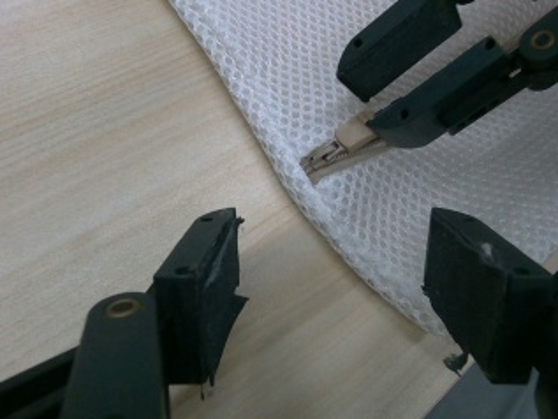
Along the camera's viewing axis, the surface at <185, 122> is fourteen centimetres out.
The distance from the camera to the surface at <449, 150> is fifteen centimetres.
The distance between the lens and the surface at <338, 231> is thirteen centimetres.
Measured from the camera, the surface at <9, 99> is thirteen centimetres away.
